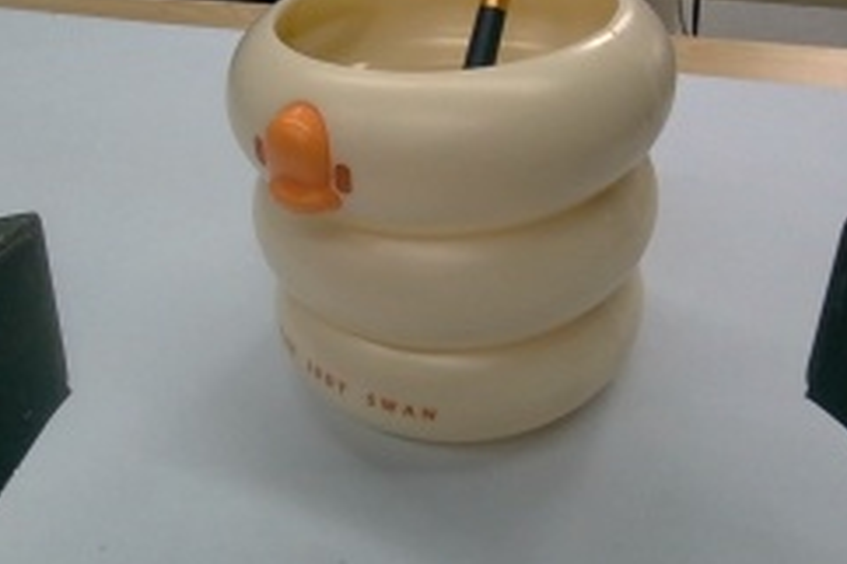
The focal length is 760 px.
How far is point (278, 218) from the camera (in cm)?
17.8
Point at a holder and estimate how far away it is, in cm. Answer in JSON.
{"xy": [449, 197], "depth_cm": 14.7}
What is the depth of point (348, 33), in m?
0.20
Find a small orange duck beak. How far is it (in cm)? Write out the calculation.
Location: (302, 162)
Edge pixels: (278, 113), (322, 212)
Size in the image = sqrt((322 - 278)^2 + (212 - 113)^2) = 108 px
True size: about 2.1 cm
Depth = focal length * true size / size in the image = 760 * 2.1 / 108 = 14.8 cm
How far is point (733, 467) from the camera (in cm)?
18.4
